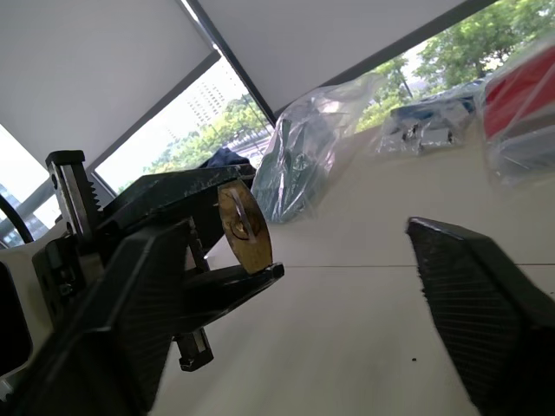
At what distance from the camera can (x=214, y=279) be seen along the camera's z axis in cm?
13.0

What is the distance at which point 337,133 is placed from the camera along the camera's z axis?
1.932 feet

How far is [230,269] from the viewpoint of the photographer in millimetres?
133

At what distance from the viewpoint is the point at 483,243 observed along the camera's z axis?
7.6 centimetres

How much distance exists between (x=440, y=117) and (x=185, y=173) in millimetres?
431

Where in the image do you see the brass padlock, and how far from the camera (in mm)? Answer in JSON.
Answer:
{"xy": [243, 226], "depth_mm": 111}

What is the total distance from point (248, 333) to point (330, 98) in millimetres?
413

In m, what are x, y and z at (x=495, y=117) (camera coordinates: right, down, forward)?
(0.239, -0.097, 0.363)

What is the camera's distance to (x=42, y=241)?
0.452 feet

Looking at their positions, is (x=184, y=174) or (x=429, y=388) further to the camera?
(x=429, y=388)

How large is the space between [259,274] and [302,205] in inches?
17.68

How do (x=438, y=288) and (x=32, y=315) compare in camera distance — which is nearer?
(x=438, y=288)

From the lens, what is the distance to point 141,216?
0.371 ft

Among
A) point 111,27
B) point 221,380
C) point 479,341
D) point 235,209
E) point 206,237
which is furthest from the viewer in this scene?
point 111,27

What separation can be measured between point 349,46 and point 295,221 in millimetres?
433

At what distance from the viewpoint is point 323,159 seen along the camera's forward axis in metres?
0.590

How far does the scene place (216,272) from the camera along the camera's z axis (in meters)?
0.137

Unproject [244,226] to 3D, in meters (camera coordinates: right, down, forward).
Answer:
(-0.009, 0.006, 0.111)
